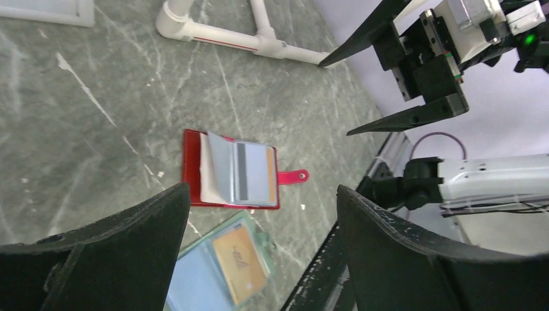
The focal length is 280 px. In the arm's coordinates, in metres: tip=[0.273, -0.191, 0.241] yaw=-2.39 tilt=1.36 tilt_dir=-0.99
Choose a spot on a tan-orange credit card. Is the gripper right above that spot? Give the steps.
Tan-orange credit card: pixel (233, 244)
Going straight down, the gripper lands at: (143, 236)
Offset right in the picture ~ 0.113 m
Offset up in the picture ~ -0.001 m
Picture right, in the arm's axes = (cos(yaw), sin(yaw)) = (cos(-2.39), sin(-2.39)) = (-0.731, -0.683)
Picture up, in the arm's axes = (-sin(yaw), cos(yaw)) = (0.683, -0.731)
Move = offset right * picture right + offset up * picture up = 0.113 * (-0.731, -0.683) + (-0.001) * (0.683, -0.731) = (-0.083, -0.076) m
Target = tip + move = (0.273, -0.191) + (-0.083, -0.076) = (0.190, -0.267) m
Length of the move = sqrt((-0.083)**2 + (-0.076)**2) = 0.113 m
Lined up (within 0.02 m)? 0.113 >= 0.02, so no
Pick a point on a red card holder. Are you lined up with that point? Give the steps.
Red card holder: pixel (296, 176)
Going straight down, the gripper lands at: (143, 236)
Offset right in the picture ~ 0.215 m
Offset up in the picture ~ 0.114 m
Picture right, in the arm's axes = (cos(yaw), sin(yaw)) = (cos(-2.39), sin(-2.39)) = (-0.731, -0.683)
Picture up, in the arm's axes = (-sin(yaw), cos(yaw)) = (0.683, -0.731)
Move = offset right * picture right + offset up * picture up = 0.215 * (-0.731, -0.683) + 0.114 * (0.683, -0.731) = (-0.079, -0.230) m
Target = tip + move = (0.273, -0.191) + (-0.079, -0.230) = (0.194, -0.421) m
Length of the move = sqrt((-0.079)**2 + (-0.230)**2) = 0.243 m
Lined up (within 0.02 m)? 0.243 >= 0.02, so no
